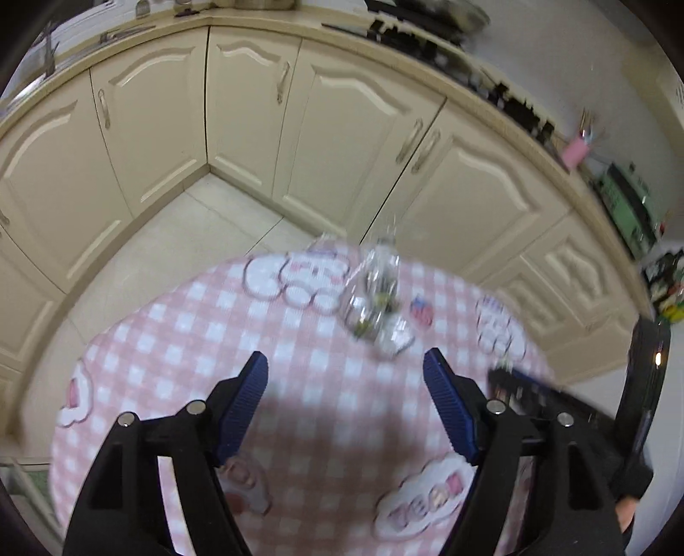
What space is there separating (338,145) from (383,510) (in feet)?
2.548

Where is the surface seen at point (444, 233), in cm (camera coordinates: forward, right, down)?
(72.9, 29.5, -15.5)

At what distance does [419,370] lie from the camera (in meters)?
0.186

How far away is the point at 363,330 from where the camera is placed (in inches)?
7.40

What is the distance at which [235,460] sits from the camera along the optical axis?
0.410ft

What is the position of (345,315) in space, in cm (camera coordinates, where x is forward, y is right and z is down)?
(18.9, 0.1, 2.1)

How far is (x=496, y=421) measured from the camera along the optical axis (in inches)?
2.50

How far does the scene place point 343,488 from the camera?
0.134 meters

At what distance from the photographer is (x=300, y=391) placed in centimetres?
15.7

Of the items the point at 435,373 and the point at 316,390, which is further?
the point at 316,390

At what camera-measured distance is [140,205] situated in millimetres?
780

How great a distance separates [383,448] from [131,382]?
176mm

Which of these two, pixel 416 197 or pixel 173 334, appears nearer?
pixel 173 334

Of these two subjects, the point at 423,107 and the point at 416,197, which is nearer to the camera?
the point at 423,107

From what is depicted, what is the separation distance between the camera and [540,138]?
56.5 centimetres

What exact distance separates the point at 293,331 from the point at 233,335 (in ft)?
0.135

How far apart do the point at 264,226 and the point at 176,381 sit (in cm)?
97.2
